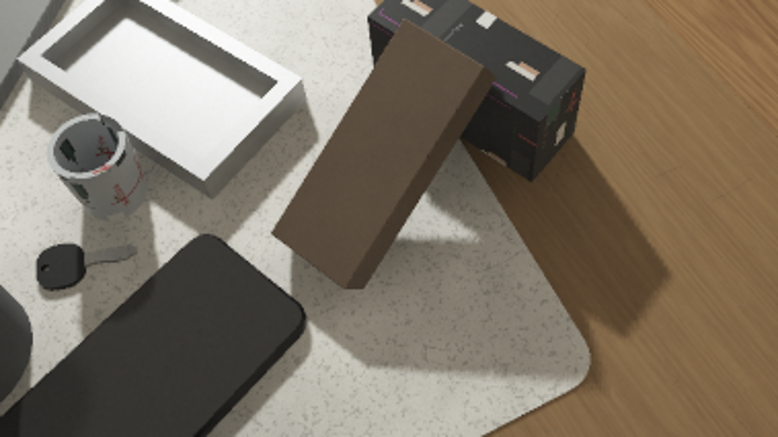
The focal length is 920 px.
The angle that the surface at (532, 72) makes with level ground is 0 deg.
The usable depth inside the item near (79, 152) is 0.04m.
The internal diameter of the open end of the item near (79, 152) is 0.03m.
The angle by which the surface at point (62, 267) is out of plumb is 90 deg.
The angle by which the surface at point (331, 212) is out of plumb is 61 deg.
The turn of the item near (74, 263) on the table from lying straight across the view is 11 deg.
